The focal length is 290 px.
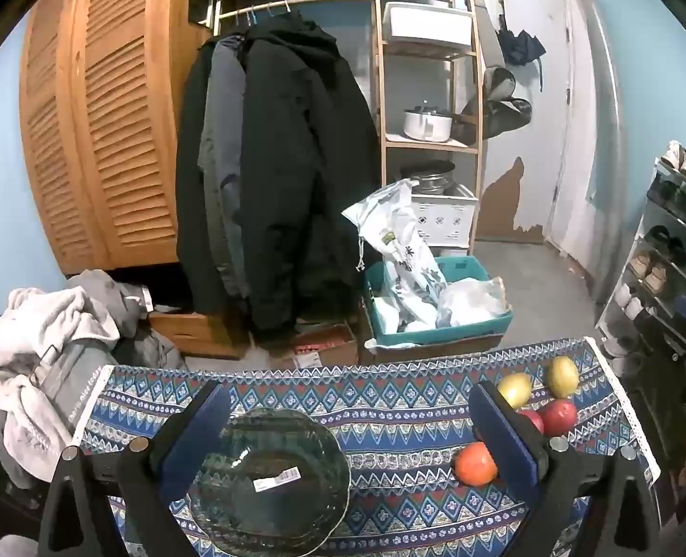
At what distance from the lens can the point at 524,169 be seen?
1431 millimetres

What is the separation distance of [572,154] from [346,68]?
149.5 centimetres

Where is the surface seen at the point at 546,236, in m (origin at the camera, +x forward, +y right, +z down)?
(1.658, 1.427, -0.324)

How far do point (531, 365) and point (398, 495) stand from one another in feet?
1.212

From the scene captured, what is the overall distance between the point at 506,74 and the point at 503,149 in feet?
2.855

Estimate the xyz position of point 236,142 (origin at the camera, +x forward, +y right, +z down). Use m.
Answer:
(0.521, -0.217, -0.284)

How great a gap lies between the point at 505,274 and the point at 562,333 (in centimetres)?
47.9

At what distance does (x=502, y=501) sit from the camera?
11.05 inches

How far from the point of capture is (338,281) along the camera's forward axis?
28.82 inches

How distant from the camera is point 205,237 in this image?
2.026 ft

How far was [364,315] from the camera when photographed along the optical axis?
736 mm

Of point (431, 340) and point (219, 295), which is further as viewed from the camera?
point (219, 295)

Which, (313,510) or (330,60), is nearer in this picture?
(313,510)

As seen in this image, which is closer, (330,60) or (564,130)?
(330,60)

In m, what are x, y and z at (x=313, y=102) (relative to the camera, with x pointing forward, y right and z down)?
(0.549, -0.066, -0.389)

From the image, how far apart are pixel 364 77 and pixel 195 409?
3.615 ft

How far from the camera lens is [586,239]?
1.315m

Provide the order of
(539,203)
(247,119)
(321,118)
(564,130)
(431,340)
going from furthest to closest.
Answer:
(539,203) > (564,130) > (431,340) > (321,118) > (247,119)

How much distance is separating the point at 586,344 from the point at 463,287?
1.134ft

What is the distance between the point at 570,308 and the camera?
1.143 metres

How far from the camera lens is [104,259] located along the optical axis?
73.4cm

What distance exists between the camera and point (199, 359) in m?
0.980

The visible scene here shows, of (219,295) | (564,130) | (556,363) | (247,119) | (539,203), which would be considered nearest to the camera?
(556,363)
